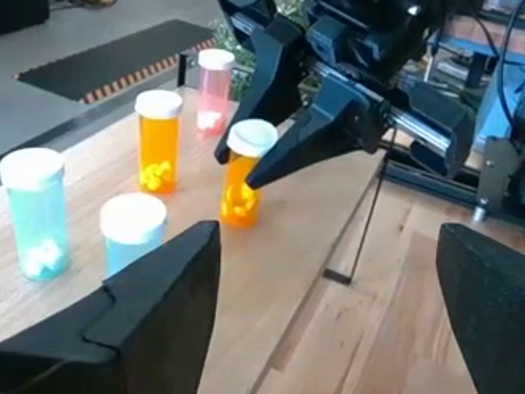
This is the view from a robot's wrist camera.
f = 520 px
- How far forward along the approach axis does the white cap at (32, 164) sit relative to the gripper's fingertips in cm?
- 12.0cm
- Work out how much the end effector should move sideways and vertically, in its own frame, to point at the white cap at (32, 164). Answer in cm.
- left by 12.8cm / down by 2.6cm
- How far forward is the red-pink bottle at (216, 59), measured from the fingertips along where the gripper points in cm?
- 28.7cm
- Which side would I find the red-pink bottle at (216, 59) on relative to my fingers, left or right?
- left
